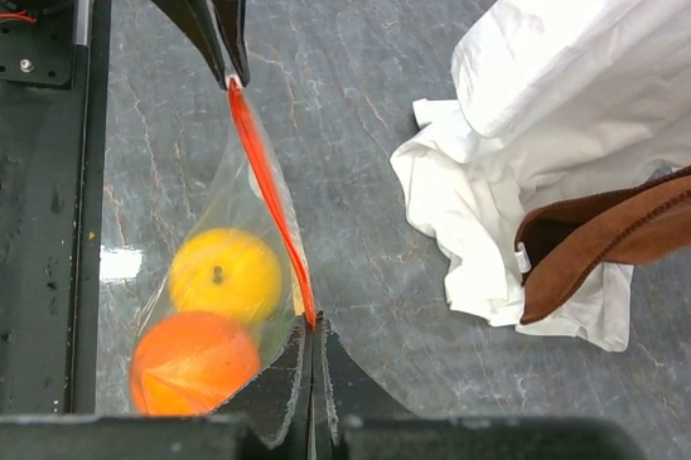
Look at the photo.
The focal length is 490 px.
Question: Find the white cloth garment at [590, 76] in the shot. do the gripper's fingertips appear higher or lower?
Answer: lower

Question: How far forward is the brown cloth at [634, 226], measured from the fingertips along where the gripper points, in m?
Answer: 0.151 m

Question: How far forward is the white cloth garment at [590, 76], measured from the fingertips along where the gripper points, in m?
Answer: 0.251 m

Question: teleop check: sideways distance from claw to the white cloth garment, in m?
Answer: right 0.199 m

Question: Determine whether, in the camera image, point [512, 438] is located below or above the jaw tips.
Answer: below

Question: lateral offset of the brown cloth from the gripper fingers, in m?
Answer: right 0.215 m

